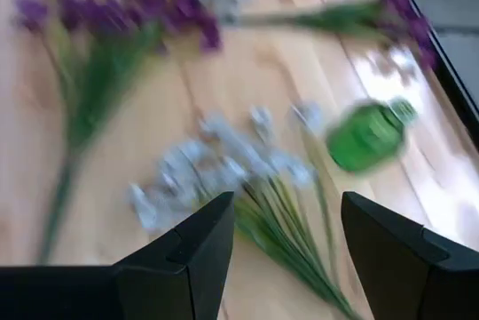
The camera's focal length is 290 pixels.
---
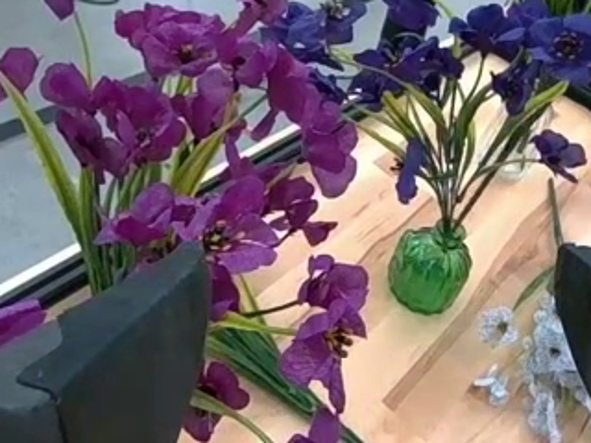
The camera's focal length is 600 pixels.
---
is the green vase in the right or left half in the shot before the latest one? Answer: right
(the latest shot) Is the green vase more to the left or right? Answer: right
